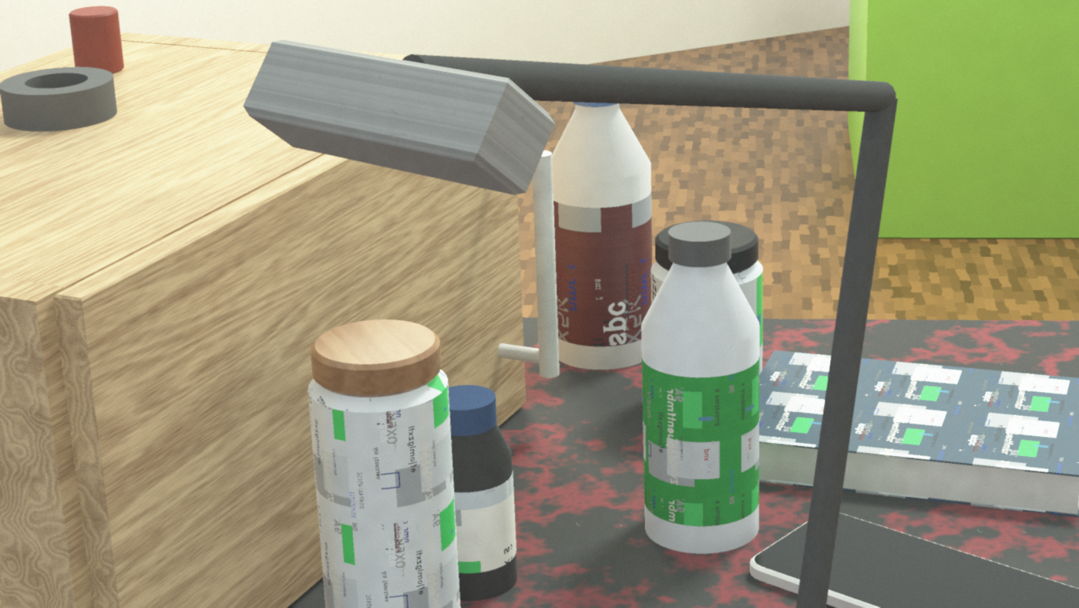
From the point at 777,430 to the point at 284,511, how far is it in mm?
281

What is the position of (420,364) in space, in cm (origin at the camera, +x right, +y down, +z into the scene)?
(-5.0, 2.5, 84.5)

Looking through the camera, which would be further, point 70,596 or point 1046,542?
point 1046,542

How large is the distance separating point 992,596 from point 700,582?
0.451ft

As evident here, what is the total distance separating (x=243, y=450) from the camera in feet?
2.96

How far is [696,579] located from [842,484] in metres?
0.18

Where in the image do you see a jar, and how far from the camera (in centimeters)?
[384,467], 84.9 centimeters

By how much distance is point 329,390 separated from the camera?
2.790ft

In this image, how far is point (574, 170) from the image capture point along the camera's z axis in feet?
3.89

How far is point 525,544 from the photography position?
101.4 cm

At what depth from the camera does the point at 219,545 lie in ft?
2.94

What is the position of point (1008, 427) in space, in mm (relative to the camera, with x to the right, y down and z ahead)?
(249, 65, 1069)

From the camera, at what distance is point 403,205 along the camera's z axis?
101.1 cm

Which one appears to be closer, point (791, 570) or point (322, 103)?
point (322, 103)

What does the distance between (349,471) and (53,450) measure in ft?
0.41

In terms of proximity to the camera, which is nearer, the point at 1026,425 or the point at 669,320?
the point at 669,320

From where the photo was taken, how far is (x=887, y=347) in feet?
4.07

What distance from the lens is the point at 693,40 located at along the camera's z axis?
184.43 inches
